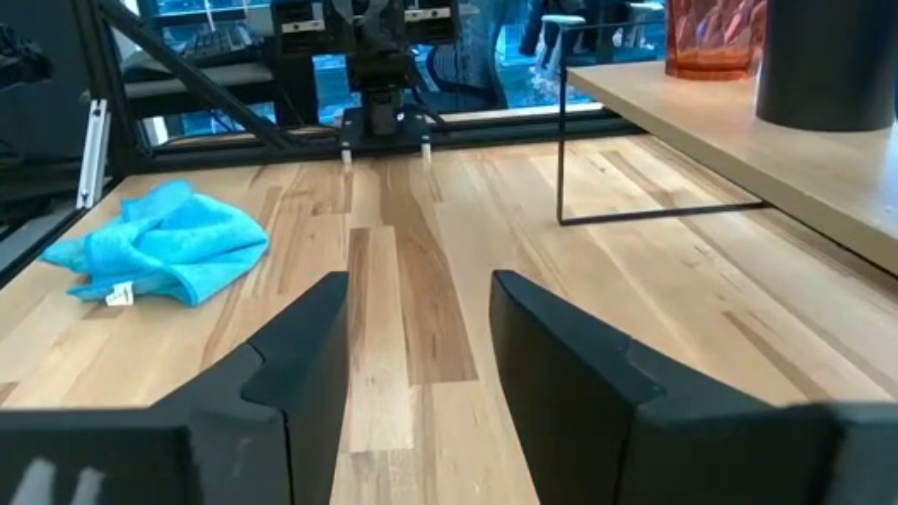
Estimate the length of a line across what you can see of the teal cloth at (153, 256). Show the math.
Real span ~ 14.5 cm
Edge pixels: (85, 299), (233, 207)
Span in the image = sqrt((233 - 85)**2 + (299 - 207)**2) = 174 px
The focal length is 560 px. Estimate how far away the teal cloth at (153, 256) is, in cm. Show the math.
Depth = focal length * real span / span in the image = 560 * 14.5 / 174 = 46.7 cm
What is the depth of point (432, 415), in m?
0.325
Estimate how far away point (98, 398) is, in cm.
35.8
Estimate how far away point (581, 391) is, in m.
0.069
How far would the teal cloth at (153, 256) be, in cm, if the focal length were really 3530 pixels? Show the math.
Depth = focal length * real span / span in the image = 3530 * 14.5 / 174 = 294.2 cm
